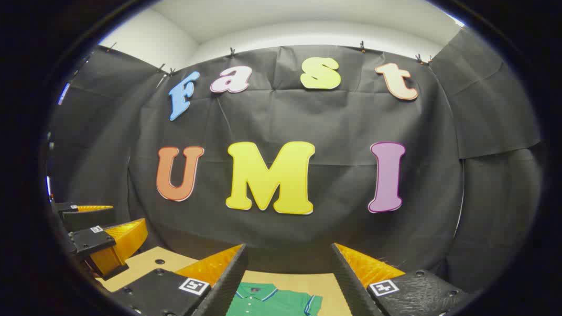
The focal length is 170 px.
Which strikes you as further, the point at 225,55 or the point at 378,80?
the point at 225,55

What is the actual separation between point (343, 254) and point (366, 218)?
53.8 cm

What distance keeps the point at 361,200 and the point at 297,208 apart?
0.243m

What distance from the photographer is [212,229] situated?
61.1cm

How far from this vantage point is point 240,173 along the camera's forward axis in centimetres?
65.0

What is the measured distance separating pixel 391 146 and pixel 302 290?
0.724 meters

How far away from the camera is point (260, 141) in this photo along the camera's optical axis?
677 mm

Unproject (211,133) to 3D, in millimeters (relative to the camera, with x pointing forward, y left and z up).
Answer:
(731, 322, 131)

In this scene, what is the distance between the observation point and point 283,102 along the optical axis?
0.735 m

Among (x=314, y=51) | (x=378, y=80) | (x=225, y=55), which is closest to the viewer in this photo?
(x=378, y=80)

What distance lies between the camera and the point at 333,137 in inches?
25.28

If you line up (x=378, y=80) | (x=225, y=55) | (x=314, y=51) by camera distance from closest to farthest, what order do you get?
(x=378, y=80) < (x=314, y=51) < (x=225, y=55)

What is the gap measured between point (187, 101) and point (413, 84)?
4.198ft

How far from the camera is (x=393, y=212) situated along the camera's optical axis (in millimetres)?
518

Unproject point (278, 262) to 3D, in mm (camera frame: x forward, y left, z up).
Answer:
(576, 19, -491)

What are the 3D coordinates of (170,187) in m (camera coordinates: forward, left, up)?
(0.687, 0.544, -0.150)

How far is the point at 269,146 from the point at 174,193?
520mm

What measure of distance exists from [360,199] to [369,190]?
5.1cm

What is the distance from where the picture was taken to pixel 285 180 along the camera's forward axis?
61.5 cm

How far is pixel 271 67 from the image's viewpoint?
0.802 m

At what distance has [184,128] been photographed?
77.4 cm

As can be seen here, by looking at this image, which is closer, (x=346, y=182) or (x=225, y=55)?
(x=346, y=182)

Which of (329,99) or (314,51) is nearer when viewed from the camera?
(329,99)
